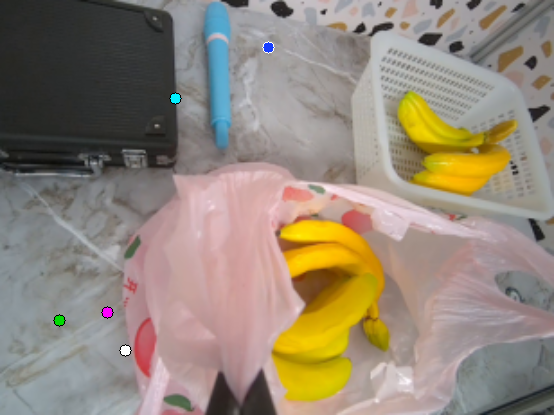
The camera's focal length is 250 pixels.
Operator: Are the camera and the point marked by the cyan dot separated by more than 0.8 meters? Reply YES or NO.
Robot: NO
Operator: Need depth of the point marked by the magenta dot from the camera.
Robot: about 0.275 meters
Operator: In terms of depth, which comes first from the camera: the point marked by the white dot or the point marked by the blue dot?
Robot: the point marked by the white dot
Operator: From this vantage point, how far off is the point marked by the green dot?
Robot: about 0.254 meters
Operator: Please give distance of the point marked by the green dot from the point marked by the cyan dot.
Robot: about 0.282 meters
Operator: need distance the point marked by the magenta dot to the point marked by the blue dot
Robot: about 0.483 meters
